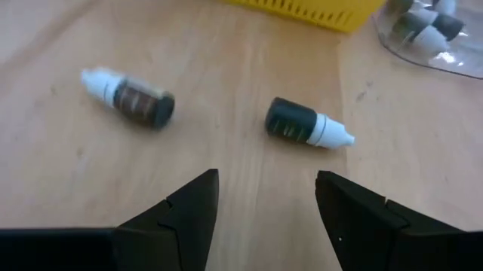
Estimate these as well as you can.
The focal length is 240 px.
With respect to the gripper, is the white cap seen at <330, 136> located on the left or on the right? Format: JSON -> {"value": "right"}
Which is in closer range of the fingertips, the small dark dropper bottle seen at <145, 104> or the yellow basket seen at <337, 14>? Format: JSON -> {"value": "small dark dropper bottle"}
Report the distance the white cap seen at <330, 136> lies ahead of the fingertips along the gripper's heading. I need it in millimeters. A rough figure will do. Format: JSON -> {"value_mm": 26}
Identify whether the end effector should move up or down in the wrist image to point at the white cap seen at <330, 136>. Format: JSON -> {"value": "up"}
